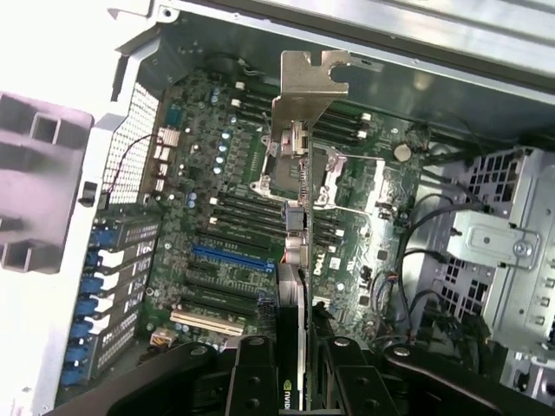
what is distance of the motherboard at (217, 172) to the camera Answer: 393 mm.
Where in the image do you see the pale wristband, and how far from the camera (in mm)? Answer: Can't see any pale wristband.
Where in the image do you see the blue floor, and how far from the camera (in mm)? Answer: Not in the image.
